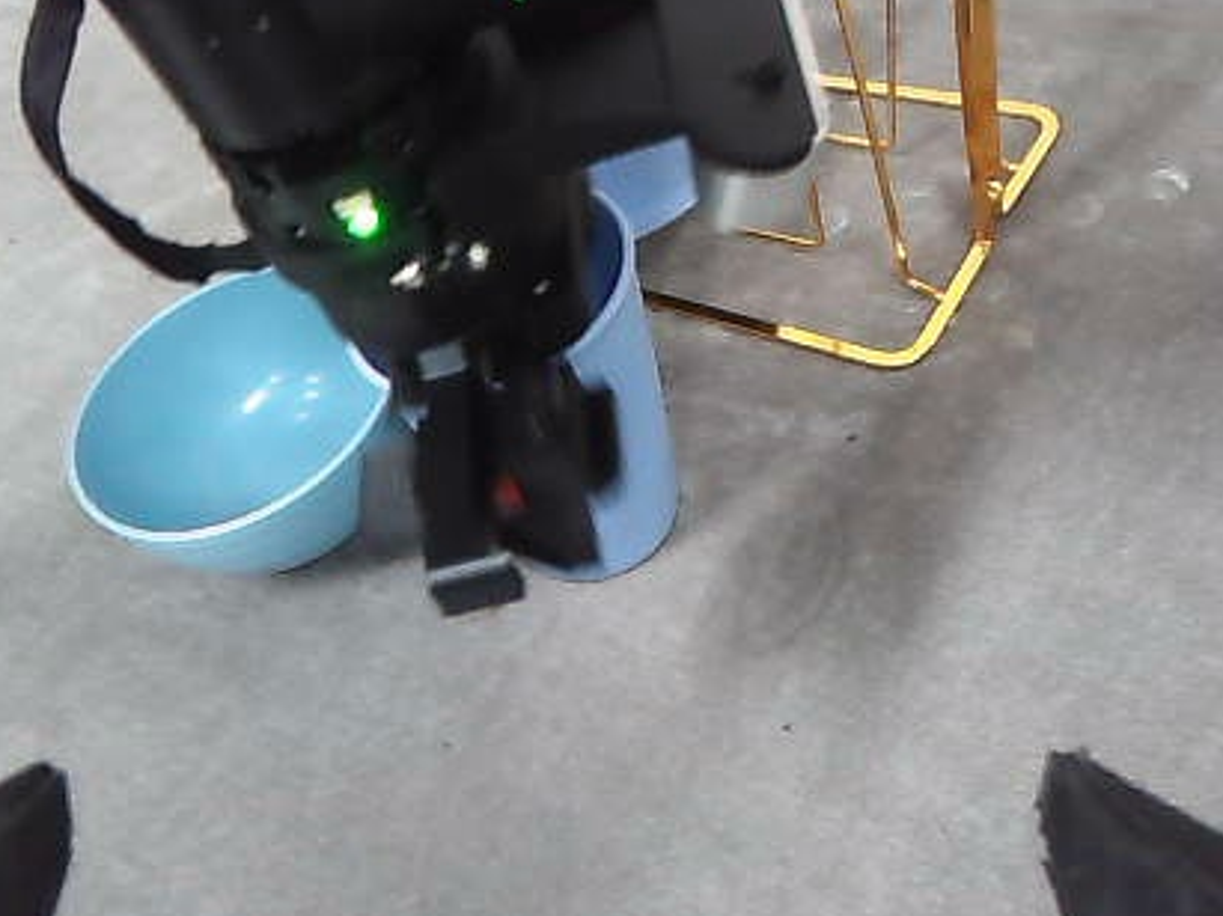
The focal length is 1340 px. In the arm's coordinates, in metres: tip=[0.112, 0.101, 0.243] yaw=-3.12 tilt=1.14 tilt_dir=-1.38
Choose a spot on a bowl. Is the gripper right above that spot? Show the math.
Bowl: at (221, 429)
Where the gripper would land: below the picture
Error right in the picture: about -0.196 m
Error up in the picture: about 0.281 m
Picture right, in the arm's axes = (cos(yaw), sin(yaw)) = (cos(-3.12), sin(-3.12)) = (-1.000, -0.022)
Picture up, in the arm's axes = (-sin(yaw), cos(yaw)) = (0.022, -1.000)
Move = error right * picture right + error up * picture up = -0.196 * (-1.000, -0.022) + 0.281 * (0.022, -1.000) = (0.202, -0.277) m
Target = tip + move = (0.112, 0.101) + (0.202, -0.277) = (0.314, -0.176) m
Length of the move = sqrt(0.202^2 + (-0.277)^2) = 0.343 m
Lined up (within 0.02 m)? 0.343 >= 0.02, so no
